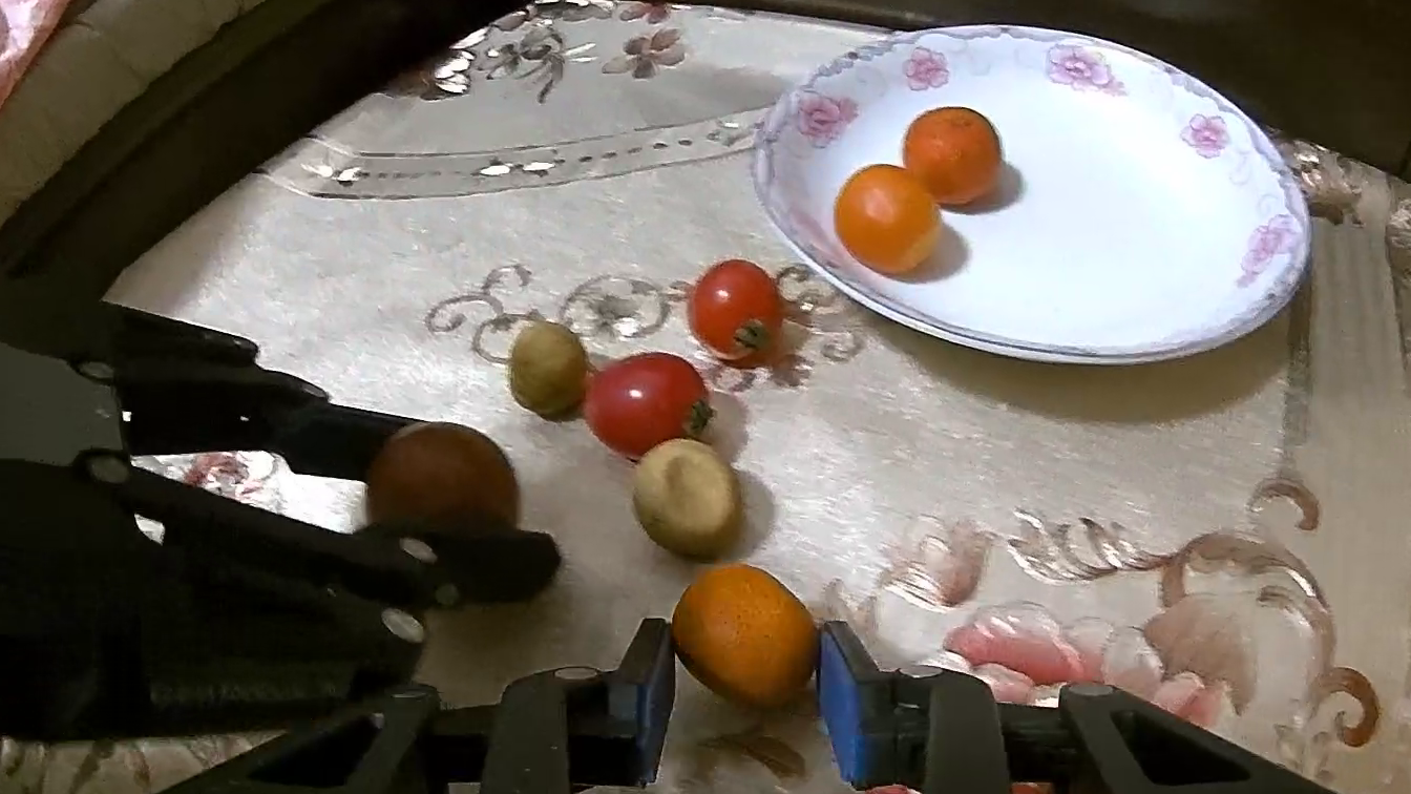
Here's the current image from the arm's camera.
[request] To get the white floral plate located at 1141,229 centred in the shot as soon as possible, should the camera turn right or left?
(1) left
(2) right
[reply] 2
[request] Which image half, left or right, should the arm drop a lid in so it shares a side with the white floral plate located at 1141,229?
(1) right
(2) left
[reply] 1
